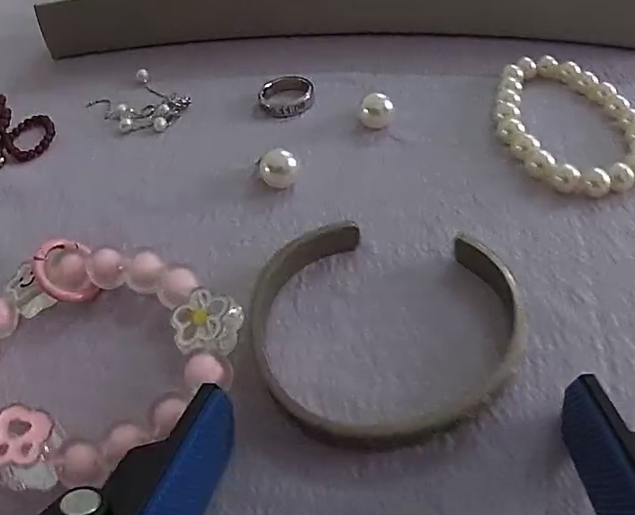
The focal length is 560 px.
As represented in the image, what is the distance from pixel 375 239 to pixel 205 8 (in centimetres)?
15.6

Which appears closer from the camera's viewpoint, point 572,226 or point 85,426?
point 85,426

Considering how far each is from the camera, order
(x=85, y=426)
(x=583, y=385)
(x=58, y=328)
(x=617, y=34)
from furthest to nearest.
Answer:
(x=617, y=34) → (x=58, y=328) → (x=85, y=426) → (x=583, y=385)

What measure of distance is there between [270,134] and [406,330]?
95 millimetres

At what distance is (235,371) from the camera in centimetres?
13.5

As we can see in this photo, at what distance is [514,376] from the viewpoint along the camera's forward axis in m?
0.123

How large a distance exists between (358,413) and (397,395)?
0.40 inches

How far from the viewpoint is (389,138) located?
0.615ft

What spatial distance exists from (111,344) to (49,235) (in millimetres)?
60

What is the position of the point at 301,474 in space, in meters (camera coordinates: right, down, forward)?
(-0.004, 0.047, 0.115)

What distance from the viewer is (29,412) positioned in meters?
0.123

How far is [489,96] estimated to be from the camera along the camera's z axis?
19.8cm

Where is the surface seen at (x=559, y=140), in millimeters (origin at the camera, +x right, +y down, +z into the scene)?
(83, -41, 176)

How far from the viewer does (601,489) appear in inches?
3.36

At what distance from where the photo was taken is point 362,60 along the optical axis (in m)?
0.225

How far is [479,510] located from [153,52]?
0.815 ft

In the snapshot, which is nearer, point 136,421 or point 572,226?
point 136,421

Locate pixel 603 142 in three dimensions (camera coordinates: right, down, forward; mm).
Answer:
(100, -41, 173)

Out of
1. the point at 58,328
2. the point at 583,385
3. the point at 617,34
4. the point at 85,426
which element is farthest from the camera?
the point at 617,34

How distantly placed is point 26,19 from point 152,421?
350 mm

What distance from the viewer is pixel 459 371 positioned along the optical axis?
12.6 cm

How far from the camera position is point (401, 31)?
0.771ft

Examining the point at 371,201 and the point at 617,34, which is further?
the point at 617,34
